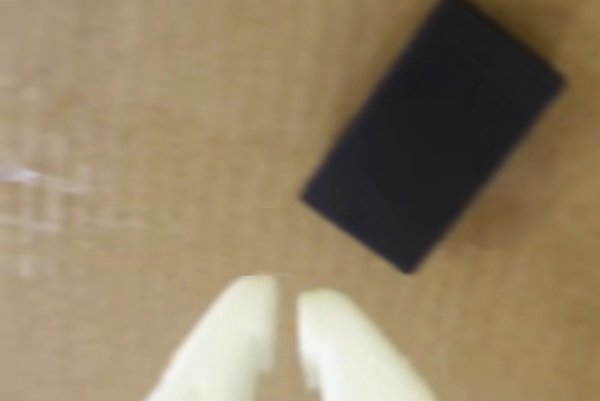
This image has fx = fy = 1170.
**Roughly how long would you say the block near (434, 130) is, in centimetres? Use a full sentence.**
The true length of the block near (434, 130), not its pixel size, is 4.0 cm.

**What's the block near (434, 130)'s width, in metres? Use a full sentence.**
The estimated width of the block near (434, 130) is 0.022 m.

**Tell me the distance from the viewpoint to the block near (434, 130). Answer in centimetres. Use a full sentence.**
From where the picture was taken, the block near (434, 130) is about 17.9 cm away.

